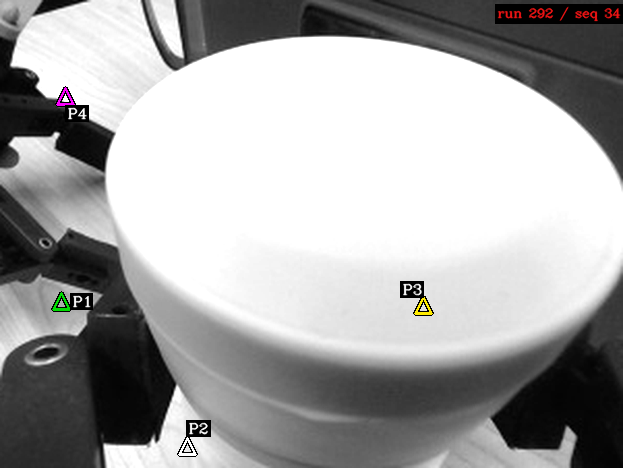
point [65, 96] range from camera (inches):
11.0
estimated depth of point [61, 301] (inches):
6.6
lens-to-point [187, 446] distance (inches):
5.3
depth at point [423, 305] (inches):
1.9
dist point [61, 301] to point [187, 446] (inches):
3.1
